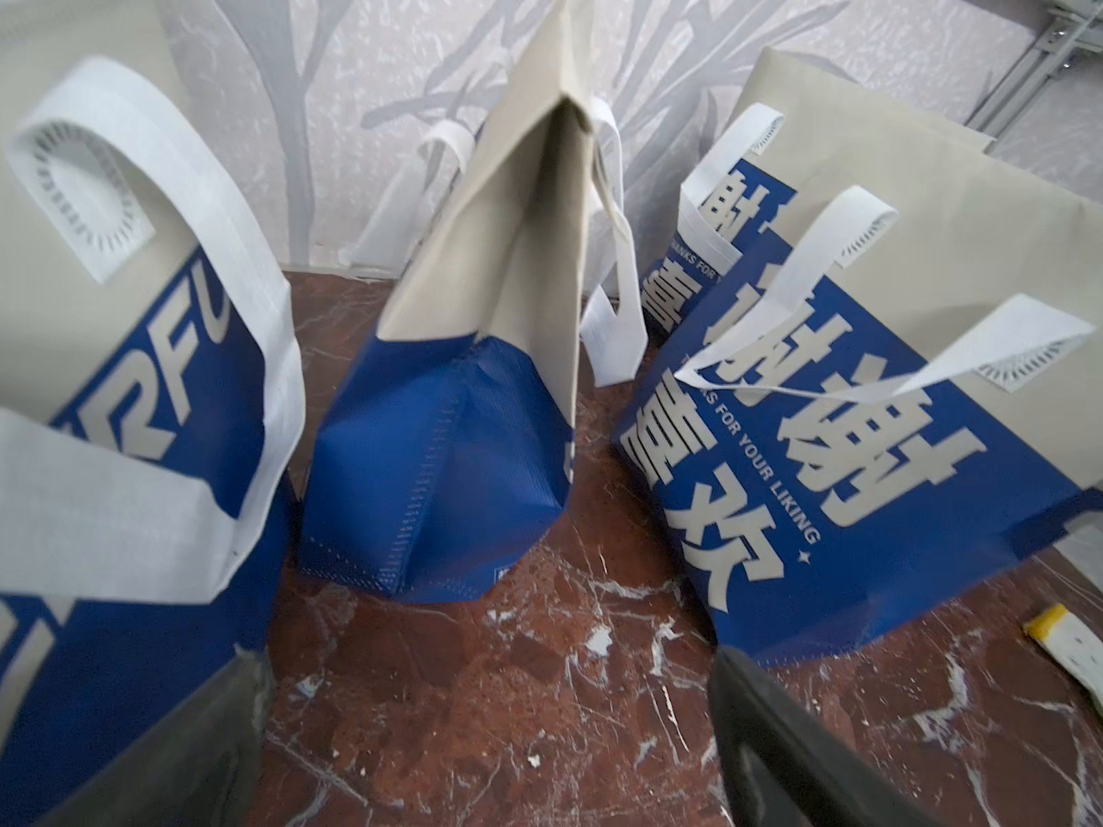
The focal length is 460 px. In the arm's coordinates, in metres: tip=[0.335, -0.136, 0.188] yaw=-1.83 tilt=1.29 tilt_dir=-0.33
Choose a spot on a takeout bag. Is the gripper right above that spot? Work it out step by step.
Takeout bag: at (65, 363)
Where the gripper would land: (390, 819)
Gap right in the image ≈ -0.095 m
Gap up in the image ≈ 0.042 m
Image right, in the arm's axes = (cos(yaw), sin(yaw)) = (cos(-1.83), sin(-1.83)) = (-0.256, -0.967)
Image up, in the arm's axes = (-sin(yaw), cos(yaw)) = (0.967, -0.256)
Move = gap right × image right + gap up × image up = -0.095 × (-0.256, -0.967) + 0.042 × (0.967, -0.256) = (0.065, 0.081) m
New position = tip + move = (0.335, -0.136) + (0.065, 0.081) = (0.400, -0.055) m
Distance to move = √(0.065² + 0.081²) = 0.104 m
Lined up (within 0.02 m)? 0.104 ≥ 0.02, so no
